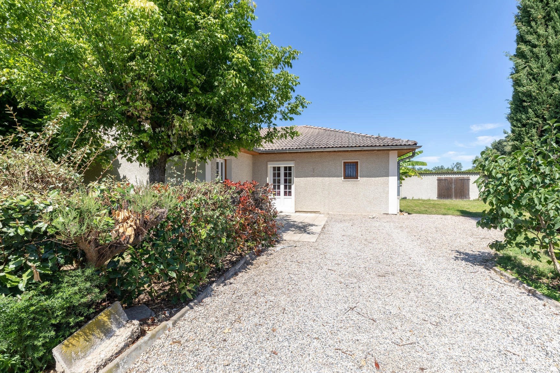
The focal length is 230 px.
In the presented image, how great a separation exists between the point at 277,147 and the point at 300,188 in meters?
2.73

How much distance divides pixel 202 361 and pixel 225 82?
17.8 feet

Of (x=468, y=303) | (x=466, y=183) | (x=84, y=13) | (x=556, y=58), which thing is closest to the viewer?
(x=468, y=303)

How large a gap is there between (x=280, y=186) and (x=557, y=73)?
12.0 m

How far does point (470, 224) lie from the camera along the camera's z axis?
949 centimetres

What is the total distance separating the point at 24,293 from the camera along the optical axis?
1.86m

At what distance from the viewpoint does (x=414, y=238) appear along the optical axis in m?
7.31

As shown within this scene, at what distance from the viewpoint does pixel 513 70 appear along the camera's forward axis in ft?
31.0

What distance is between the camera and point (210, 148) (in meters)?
6.70

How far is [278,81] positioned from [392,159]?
752cm

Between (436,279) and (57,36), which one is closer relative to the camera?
(436,279)

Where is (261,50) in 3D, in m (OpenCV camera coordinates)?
(-0.55, -4.08, 6.74)

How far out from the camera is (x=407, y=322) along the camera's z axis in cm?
296

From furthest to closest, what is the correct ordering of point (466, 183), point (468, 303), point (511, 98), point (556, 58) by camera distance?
point (466, 183), point (511, 98), point (556, 58), point (468, 303)

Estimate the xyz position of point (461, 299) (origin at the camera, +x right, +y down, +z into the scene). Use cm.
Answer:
(286, 178, 355)

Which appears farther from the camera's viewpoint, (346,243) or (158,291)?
(346,243)

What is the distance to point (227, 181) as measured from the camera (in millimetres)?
5184

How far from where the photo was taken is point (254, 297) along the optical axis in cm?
362

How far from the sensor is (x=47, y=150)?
3461 mm

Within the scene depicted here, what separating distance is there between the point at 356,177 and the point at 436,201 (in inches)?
510

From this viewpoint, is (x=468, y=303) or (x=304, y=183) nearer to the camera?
(x=468, y=303)

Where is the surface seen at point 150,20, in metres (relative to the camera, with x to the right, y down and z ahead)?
(-2.81, -3.61, 4.89)

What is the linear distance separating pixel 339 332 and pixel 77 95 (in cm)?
715
